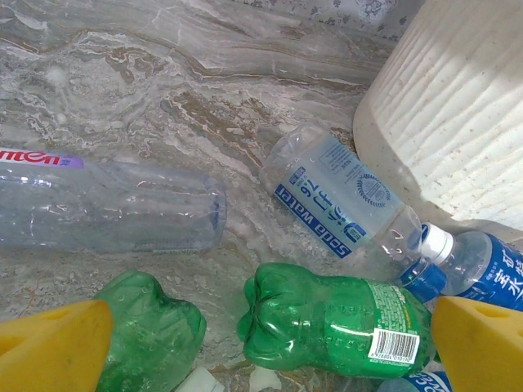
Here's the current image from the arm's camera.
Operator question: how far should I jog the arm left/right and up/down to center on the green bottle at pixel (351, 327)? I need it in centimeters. Right 4.7cm, then down 7.2cm.
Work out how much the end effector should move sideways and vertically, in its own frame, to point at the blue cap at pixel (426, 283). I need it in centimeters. Right 11.5cm, then down 8.7cm.
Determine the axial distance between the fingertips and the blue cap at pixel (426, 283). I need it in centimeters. ~11.6cm.
